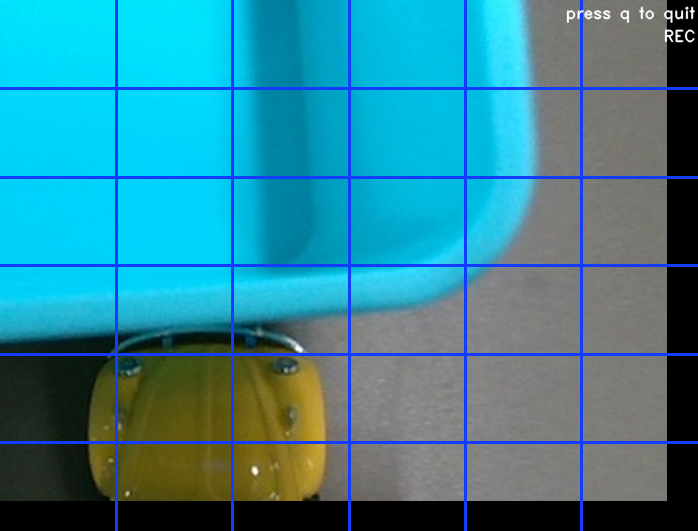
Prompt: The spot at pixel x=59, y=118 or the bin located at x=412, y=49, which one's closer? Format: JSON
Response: {"result": "bin located at x=412, y=49"}

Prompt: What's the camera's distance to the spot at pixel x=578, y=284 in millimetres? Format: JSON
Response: {"result_mm": 172}

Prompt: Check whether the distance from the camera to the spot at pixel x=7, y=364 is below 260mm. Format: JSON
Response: {"result": true}

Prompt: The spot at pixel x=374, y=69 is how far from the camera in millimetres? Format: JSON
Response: {"result_mm": 142}

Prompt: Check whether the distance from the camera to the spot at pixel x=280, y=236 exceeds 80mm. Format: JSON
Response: {"result": true}

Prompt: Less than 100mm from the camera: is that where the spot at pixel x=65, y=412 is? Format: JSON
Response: {"result": false}

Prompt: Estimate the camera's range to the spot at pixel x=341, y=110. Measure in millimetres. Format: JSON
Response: {"result_mm": 157}

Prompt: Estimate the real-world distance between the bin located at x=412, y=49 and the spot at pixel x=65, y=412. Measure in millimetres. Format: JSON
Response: {"result_mm": 99}

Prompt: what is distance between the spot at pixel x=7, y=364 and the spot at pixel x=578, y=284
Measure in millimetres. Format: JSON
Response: {"result_mm": 122}

